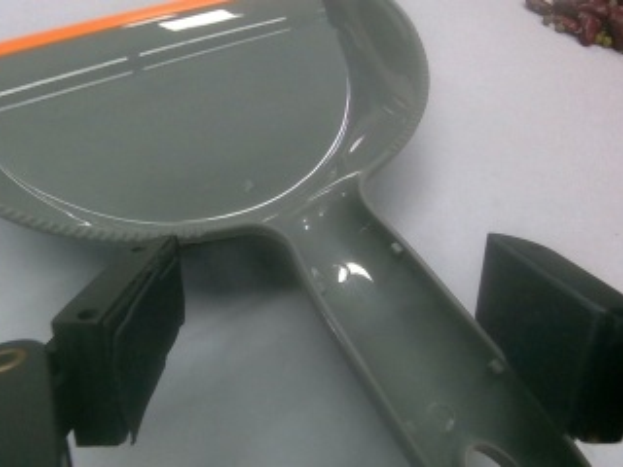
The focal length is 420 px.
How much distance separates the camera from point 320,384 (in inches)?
4.65

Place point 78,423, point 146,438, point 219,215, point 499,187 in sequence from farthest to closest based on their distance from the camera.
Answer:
point 499,187
point 219,215
point 146,438
point 78,423

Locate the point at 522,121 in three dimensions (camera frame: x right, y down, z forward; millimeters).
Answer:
(92, -49, 188)

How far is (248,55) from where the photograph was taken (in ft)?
0.618

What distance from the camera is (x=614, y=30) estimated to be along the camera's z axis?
0.226m

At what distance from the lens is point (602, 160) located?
180 mm

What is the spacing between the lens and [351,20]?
0.195 meters

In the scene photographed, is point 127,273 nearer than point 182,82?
Yes

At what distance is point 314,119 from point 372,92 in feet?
0.091

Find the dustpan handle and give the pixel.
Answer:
(407, 337)

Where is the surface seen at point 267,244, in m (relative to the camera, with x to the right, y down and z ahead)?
(-0.015, 0.003, 0.138)

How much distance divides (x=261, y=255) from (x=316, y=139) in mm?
57

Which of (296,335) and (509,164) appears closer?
(296,335)

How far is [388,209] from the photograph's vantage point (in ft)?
0.507

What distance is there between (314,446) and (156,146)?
116 millimetres

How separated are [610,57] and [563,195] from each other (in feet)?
0.351

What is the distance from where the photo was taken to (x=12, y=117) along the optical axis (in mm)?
154

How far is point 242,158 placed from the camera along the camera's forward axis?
0.159 meters
